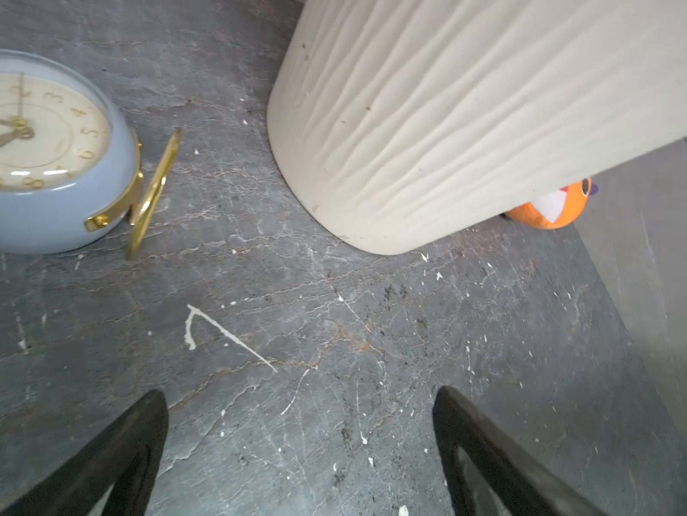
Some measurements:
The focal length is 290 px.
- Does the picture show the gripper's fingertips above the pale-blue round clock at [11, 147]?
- no
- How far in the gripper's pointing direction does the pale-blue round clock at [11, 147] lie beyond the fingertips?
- ~0.069 metres
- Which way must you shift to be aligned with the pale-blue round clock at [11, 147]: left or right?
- left
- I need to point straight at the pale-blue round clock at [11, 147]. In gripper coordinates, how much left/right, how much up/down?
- left by 0.125 metres, up by 0.067 metres
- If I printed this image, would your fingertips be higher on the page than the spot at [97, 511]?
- yes
